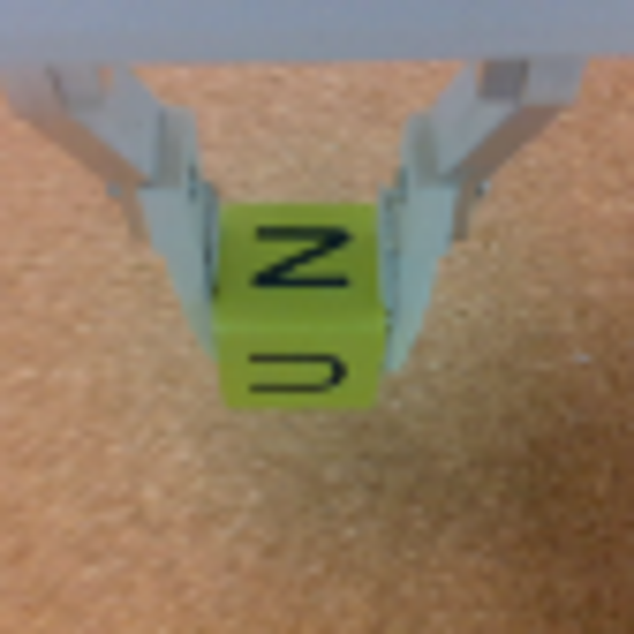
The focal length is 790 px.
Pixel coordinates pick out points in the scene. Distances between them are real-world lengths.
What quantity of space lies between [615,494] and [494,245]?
4.53 inches

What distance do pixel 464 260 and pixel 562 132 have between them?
8.8 centimetres

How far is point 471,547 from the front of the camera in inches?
10.98

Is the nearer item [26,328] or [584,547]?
[584,547]

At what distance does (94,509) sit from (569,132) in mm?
267

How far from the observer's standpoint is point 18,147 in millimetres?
381

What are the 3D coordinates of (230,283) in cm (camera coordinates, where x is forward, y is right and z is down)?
(17.0, -2.0, -0.8)

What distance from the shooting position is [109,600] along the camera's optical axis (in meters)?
0.27

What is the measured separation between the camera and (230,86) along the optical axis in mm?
397

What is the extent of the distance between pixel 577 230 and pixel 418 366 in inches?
3.83

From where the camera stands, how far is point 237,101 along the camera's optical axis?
1.288 ft

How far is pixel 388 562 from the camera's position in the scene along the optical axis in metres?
0.28

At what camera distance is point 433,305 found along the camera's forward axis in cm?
33.0

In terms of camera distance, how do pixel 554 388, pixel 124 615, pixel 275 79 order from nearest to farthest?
pixel 124 615 → pixel 554 388 → pixel 275 79

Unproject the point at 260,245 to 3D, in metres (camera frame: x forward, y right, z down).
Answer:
(0.173, -0.014, -0.016)

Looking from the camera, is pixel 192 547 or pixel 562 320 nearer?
pixel 192 547

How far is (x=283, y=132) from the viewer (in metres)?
0.38

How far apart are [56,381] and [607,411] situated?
21.5 cm

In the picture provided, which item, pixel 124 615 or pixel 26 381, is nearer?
pixel 124 615

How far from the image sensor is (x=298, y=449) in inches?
11.81

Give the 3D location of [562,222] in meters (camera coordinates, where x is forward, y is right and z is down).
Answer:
(0.349, 0.104, -0.042)

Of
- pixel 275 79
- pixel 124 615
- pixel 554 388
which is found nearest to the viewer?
pixel 124 615

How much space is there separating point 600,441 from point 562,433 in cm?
1.4
